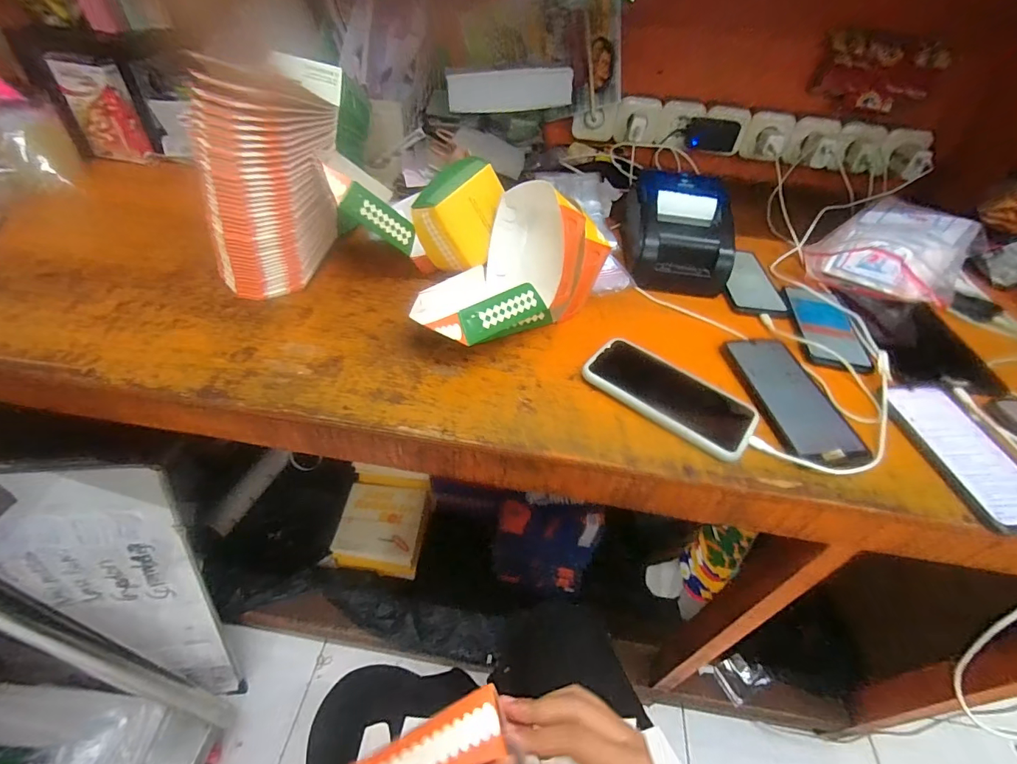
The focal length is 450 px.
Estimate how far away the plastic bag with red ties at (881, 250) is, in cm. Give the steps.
Opposite edges: (803, 249), (955, 285)
Real span across the view ≈ 22.8 cm
Span in the image = sqrt((955 - 803)^2 + (285 - 249)^2) = 156 px
Distance from the camera = focal length * real span / span in the image = 450 * 22.8 / 156 = 65.8 cm
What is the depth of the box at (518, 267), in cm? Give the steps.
Opposite edges: (579, 207), (462, 344)
Real span across the view ≈ 20.0 cm
Span in the image = sqrt((579 - 462)^2 + (344 - 207)^2) = 180 px
Distance from the camera = focal length * real span / span in the image = 450 * 20.0 / 180 = 50.0 cm
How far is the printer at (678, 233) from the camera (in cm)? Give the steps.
Opposite edges: (678, 171), (678, 294)
Real span across the view ≈ 17.0 cm
Span in the image = 294 - 171 = 123 px
Distance from the camera = focal length * real span / span in the image = 450 * 17.0 / 123 = 62.2 cm
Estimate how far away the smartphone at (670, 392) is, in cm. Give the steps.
Opposite edges: (589, 358), (748, 446)
Real span across the view ≈ 18.4 cm
Span in the image = sqrt((748 - 589)^2 + (446 - 358)^2) = 182 px
Distance from the camera = focal length * real span / span in the image = 450 * 18.4 / 182 = 45.5 cm
